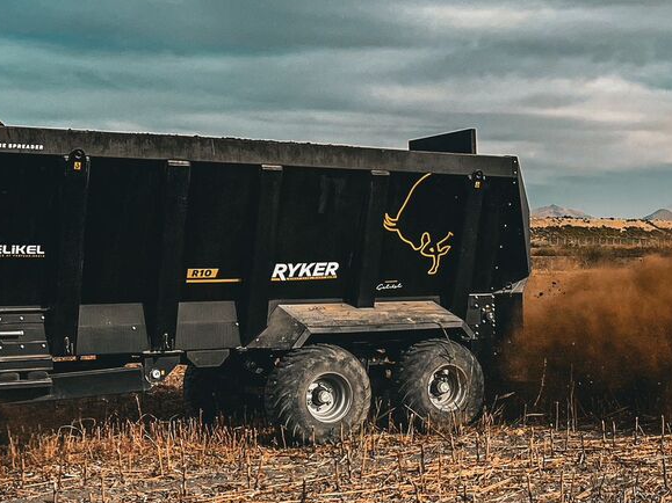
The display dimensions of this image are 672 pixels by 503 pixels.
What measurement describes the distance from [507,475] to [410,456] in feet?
4.53

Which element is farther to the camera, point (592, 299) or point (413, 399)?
point (592, 299)

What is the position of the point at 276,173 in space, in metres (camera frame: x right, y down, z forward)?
(-0.56, -0.77, 11.12)

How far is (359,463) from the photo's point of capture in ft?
34.2

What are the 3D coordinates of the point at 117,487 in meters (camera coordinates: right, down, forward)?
(-1.80, 1.98, 9.74)

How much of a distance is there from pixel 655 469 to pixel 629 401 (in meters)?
3.26

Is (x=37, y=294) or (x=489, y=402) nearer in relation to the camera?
(x=37, y=294)

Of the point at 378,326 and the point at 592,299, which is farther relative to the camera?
the point at 592,299

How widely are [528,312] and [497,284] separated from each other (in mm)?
1434

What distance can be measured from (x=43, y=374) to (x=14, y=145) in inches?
82.7

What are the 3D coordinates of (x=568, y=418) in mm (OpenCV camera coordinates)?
(2694, 1957, 12770)

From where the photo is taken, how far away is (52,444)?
11152mm

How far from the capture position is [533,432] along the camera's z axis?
1192 centimetres

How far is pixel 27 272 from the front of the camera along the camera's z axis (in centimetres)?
1056

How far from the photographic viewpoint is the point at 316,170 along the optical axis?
11397 millimetres

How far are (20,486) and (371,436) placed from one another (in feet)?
11.4

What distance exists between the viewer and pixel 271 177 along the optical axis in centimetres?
1110

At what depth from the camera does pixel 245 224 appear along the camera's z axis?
1125 cm

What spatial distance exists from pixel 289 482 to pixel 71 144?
356 cm

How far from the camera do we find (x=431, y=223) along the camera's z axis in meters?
12.3

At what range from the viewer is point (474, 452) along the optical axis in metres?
10.7
